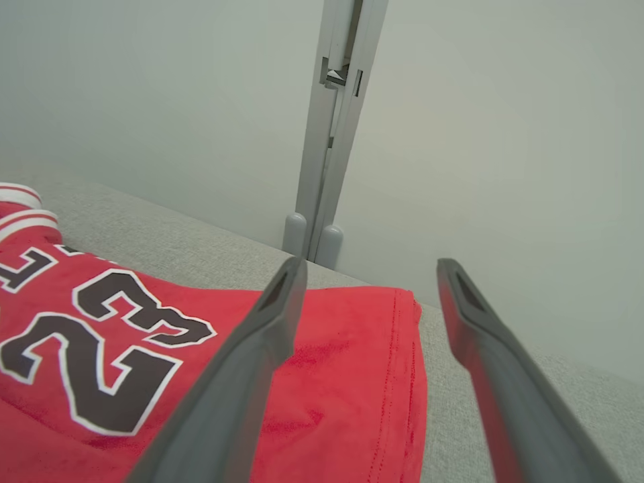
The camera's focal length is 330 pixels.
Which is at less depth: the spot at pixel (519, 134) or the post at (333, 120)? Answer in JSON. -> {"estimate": "spot at pixel (519, 134)"}
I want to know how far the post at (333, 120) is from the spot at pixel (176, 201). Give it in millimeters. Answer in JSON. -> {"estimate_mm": 377}
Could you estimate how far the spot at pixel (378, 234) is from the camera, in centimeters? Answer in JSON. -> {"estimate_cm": 59.2}
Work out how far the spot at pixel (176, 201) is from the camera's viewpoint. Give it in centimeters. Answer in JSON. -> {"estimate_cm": 70.2}
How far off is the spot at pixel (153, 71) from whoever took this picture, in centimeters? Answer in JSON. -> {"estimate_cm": 56.8}
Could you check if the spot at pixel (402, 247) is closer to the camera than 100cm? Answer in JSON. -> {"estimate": true}
